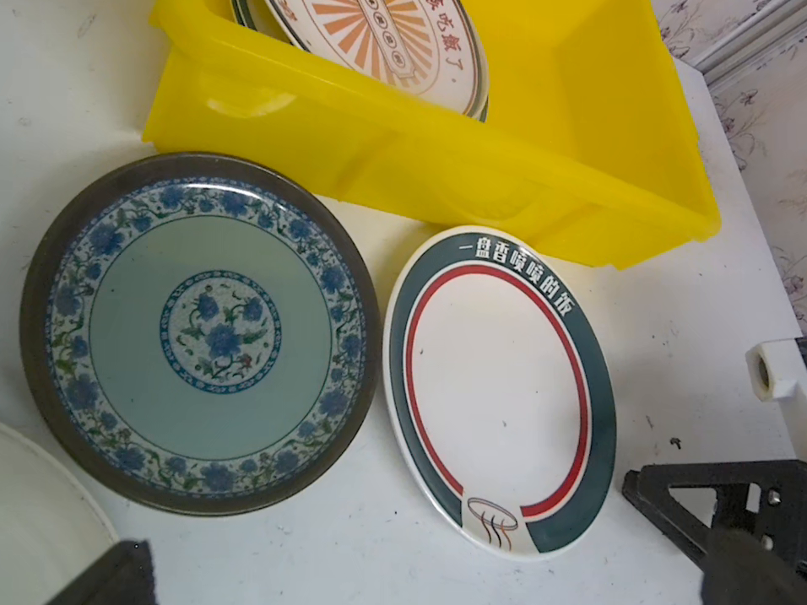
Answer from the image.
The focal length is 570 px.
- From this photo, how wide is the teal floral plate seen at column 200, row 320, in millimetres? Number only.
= 145
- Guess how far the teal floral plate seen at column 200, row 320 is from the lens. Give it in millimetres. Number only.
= 252
